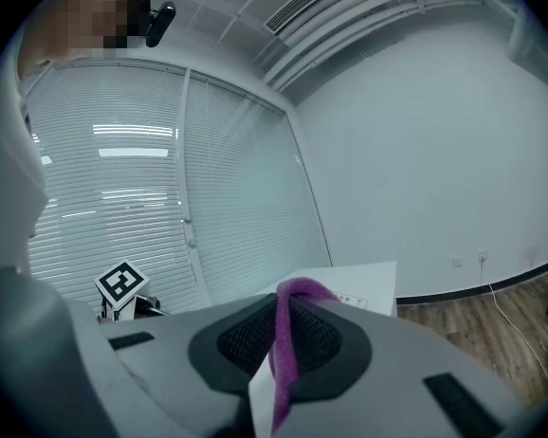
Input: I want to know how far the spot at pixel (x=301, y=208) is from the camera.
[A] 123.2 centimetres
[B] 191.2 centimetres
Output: [A]
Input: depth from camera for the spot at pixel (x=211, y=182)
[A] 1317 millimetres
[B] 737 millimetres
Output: [B]
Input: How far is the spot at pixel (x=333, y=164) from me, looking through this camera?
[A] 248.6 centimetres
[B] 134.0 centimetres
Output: [B]
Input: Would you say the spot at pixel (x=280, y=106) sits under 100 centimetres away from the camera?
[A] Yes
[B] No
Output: [B]
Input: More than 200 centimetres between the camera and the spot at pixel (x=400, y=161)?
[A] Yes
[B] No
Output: [B]
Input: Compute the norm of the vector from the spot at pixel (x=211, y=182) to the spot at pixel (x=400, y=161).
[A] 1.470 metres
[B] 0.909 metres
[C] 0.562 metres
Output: [A]
